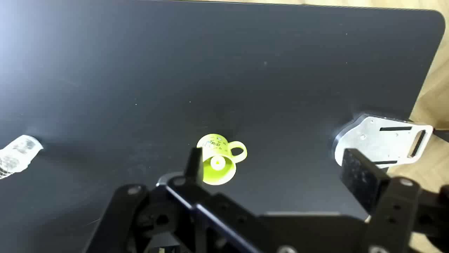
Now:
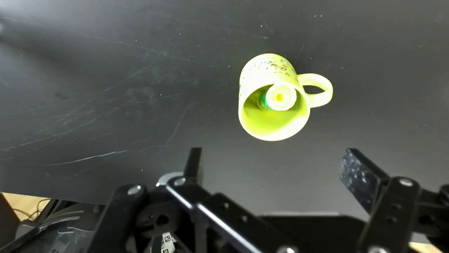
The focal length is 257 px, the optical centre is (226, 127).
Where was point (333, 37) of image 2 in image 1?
[243, 120]
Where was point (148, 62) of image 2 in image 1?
[140, 150]
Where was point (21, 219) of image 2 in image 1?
out of view
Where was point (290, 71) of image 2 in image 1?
[222, 145]
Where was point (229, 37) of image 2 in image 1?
[186, 130]
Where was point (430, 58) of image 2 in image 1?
[297, 122]
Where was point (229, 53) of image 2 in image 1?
[187, 137]
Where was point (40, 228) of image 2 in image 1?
out of view
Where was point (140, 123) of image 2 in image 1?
hidden
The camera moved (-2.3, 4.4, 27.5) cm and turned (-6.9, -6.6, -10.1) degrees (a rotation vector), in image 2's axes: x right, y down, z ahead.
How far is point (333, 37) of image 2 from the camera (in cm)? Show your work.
Same point in image 1: (243, 120)
Lens distortion: small
Without the rotation = (243, 120) rotated by (6.9, 6.6, 10.1) degrees = (277, 94)
Parallax in y = 94 - 37 = 57 px
Pixels from centre = 94 - 127 = -33 px
Depth = (focal length * move down - pixels from centre * move ahead) / parallax = (257 * 4.4 - (-33) * 27.5) / 57 = (1130.8 - (-907.5)) / 57 = 2038.3 / 57 = 35.8 cm
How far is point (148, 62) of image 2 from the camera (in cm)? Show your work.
Same point in image 1: (140, 150)
Lens distortion: small
Without the rotation = (140, 150) rotated by (6.9, 6.6, 10.1) degrees = (172, 106)
Parallax in y = 106 - 62 = 44 px
Pixels from centre = 106 - 127 = -21 px
Depth = (focal length * move down - pixels from centre * move ahead) / parallax = (257 * 4.4 - (-21) * 27.5) / 44 = (1130.8 - (-577.5)) / 44 = 1708.3 / 44 = 38.8 cm
